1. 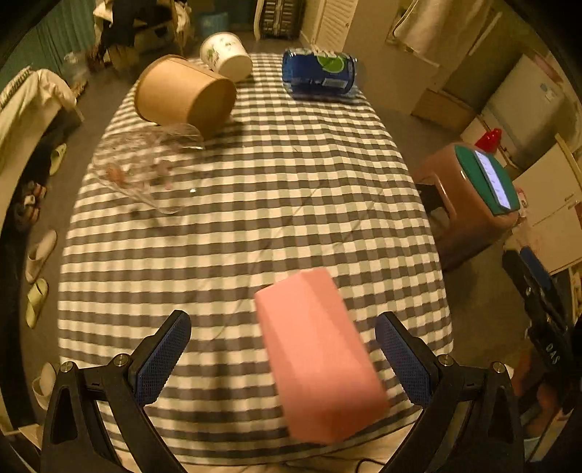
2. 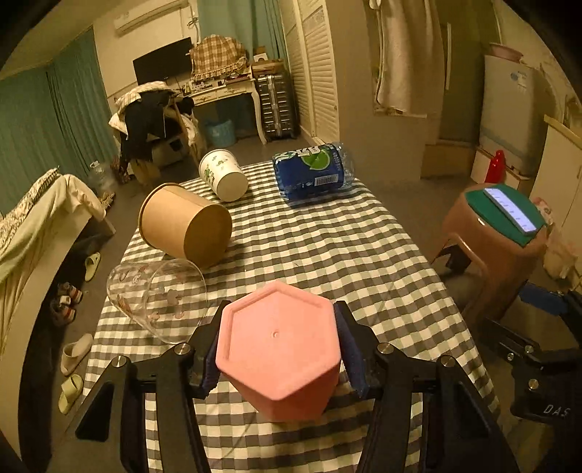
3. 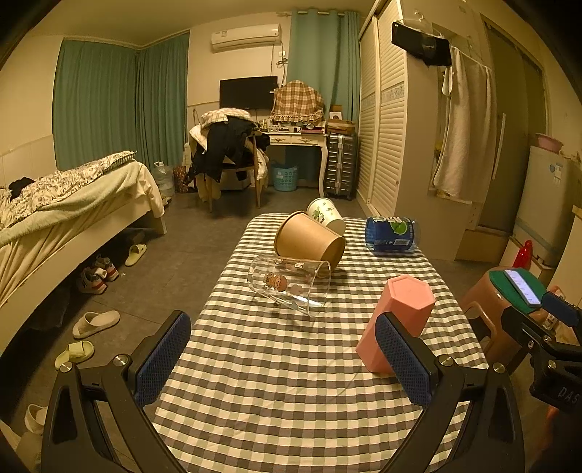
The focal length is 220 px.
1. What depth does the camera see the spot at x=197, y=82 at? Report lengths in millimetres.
2286 mm.
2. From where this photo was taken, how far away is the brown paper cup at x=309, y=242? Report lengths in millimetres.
335 mm.
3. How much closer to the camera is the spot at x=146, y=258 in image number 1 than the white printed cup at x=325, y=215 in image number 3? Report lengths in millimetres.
300 mm.
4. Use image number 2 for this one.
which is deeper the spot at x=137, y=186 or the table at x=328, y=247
The spot at x=137, y=186.
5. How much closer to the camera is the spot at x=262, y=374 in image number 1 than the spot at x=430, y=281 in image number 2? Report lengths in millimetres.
41 mm.
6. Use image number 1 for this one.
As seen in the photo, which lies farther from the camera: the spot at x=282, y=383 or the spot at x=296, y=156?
The spot at x=296, y=156.
